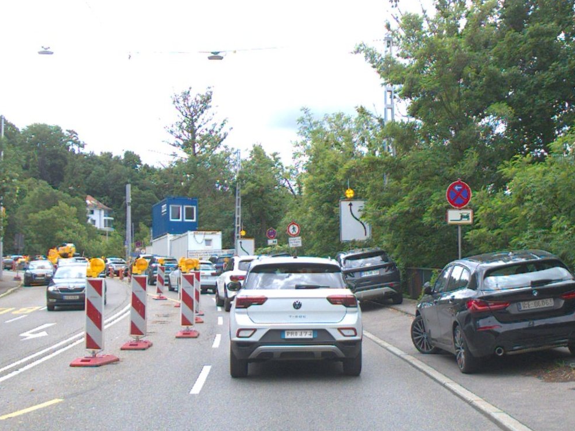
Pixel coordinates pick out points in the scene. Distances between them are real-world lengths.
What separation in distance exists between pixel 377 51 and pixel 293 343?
64.0 ft

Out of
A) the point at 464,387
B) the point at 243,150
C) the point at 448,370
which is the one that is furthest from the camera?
the point at 243,150

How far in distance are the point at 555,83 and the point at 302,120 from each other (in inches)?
1014

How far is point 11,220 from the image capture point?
56.0m

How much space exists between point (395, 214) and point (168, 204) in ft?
161

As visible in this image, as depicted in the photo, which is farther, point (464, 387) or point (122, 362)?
point (122, 362)

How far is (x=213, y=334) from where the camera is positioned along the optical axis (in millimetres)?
20070

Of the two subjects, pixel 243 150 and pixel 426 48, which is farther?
pixel 243 150

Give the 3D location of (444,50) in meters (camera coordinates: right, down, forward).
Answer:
(4.73, -4.71, 28.09)

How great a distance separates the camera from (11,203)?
2105 inches

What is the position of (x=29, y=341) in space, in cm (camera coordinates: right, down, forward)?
(-521, 244, 1922)

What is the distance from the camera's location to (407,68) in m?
29.7

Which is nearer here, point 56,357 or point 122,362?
point 122,362

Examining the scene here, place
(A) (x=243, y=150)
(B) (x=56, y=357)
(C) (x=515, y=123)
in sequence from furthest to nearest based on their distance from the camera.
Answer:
(A) (x=243, y=150) > (C) (x=515, y=123) > (B) (x=56, y=357)

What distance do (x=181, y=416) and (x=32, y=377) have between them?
4.17 meters

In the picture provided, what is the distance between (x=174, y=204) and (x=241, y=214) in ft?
23.1

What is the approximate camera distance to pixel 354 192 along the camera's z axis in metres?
43.1

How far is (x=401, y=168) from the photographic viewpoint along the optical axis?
2969cm

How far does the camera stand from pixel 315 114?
52.7 meters

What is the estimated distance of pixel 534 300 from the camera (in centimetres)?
1147

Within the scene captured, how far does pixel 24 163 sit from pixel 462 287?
45081 millimetres

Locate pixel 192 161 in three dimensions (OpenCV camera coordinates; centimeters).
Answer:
(-759, -413, 7655)

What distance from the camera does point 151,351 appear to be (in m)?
16.5
